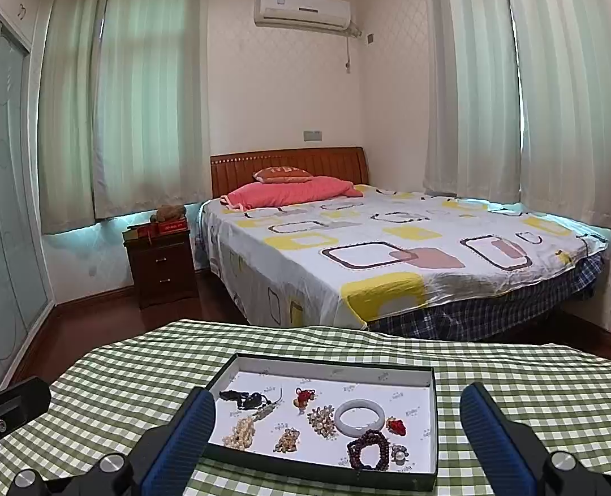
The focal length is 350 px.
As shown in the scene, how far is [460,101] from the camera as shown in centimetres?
180.6

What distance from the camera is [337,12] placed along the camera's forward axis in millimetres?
2551

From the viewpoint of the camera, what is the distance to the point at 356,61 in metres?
2.86

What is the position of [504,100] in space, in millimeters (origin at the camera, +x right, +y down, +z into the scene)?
(1048, -854, 1547)

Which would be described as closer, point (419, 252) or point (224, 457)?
point (224, 457)

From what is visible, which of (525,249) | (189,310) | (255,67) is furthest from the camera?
(255,67)

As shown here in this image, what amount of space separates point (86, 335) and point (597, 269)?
2781mm

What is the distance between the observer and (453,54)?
180.6 cm

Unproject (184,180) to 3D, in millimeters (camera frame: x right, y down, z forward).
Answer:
(-889, -511, 2416)

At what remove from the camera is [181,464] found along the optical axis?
0.08 meters

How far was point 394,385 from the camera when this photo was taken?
48.5cm

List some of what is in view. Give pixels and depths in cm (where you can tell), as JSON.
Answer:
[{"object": "dark shallow tray", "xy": [325, 470], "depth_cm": 31.2}, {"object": "black cord pendant", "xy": [241, 398]}, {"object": "pearl strand", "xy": [241, 432]}, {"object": "dark red bead bracelet", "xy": [370, 449]}, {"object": "white bangle", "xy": [360, 416]}]

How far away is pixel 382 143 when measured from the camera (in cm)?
279.6

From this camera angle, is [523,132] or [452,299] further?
[523,132]

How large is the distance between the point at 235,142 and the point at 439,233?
1.92 m

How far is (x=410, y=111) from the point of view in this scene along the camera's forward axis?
7.937 feet

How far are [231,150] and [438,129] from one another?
1.52 meters

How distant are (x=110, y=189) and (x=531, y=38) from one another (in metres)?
2.75
